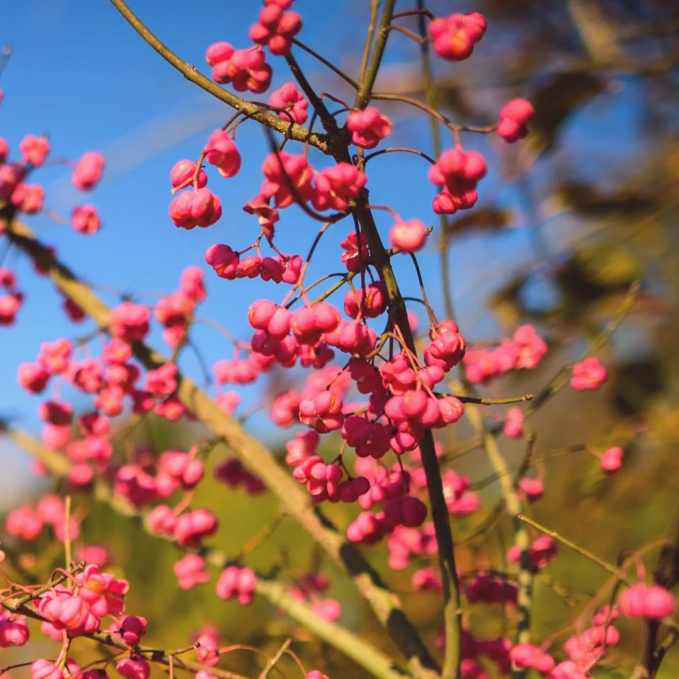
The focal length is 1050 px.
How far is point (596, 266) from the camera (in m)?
0.462
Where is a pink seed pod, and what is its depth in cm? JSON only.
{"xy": [456, 34], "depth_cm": 23.3}
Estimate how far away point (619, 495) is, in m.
0.429
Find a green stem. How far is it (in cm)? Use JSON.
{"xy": [587, 352], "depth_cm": 34.7}
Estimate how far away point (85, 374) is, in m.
0.402
